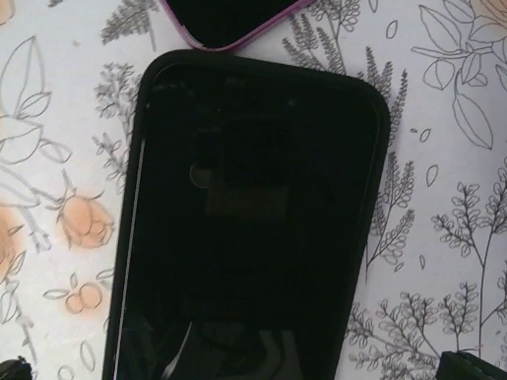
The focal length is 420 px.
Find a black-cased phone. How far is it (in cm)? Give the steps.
Position in the image: (244, 237)
Endpoints: (118, 253), (356, 285)
Size in pixels = √((356 − 118)² + (285 − 253)²) = 240 px
Real size ≈ 7.9 cm
Distance from the camera = focal length × real size ÷ size in pixels = 420 × 7.9 ÷ 240 = 13.8 cm
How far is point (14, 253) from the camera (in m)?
0.145
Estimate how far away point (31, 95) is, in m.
0.135
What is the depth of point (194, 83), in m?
0.125
